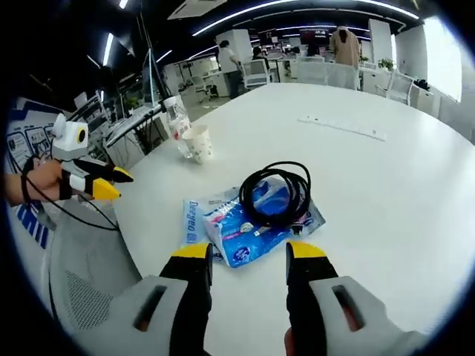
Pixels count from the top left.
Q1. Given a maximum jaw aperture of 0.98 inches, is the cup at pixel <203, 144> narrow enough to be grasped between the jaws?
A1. No

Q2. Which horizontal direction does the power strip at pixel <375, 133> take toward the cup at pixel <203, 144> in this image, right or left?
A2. Left

